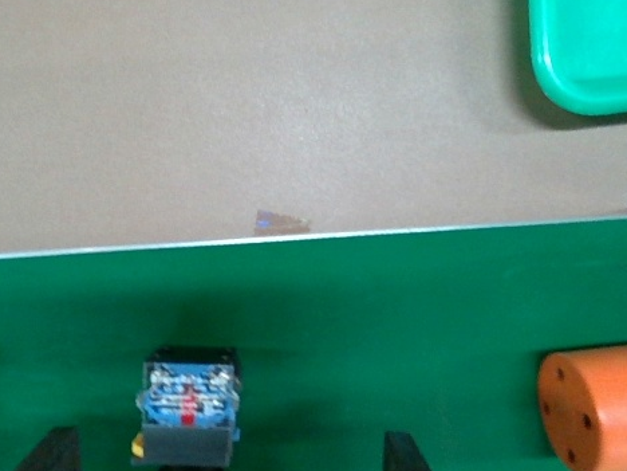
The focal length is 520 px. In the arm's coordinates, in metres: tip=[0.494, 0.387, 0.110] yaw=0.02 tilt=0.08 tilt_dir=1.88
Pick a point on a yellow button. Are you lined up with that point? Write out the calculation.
Yellow button: at (185, 468)
Spot straight below the gripper: (240, 422)
Offset right in the picture ≈ -0.020 m
Offset up in the picture ≈ -0.018 m
Picture right, in the arm's axes = (cos(yaw), sin(yaw)) = (cos(0.02), sin(0.02)) = (1.000, 0.020)
Picture up, in the arm's axes = (-sin(yaw), cos(yaw)) = (-0.020, 1.000)
Move = offset right · picture right + offset up · picture up = -0.020 · (1.000, 0.020) + (-0.018) · (-0.020, 1.000) = (-0.020, -0.018) m
New position = tip + move = (0.494, 0.387) + (-0.020, -0.018) = (0.474, 0.369) m
Distance to move = √((-0.020)² + (-0.018)²) = 0.027 m
Lined up (within 0.02 m)? 0.027 ≥ 0.02, so no
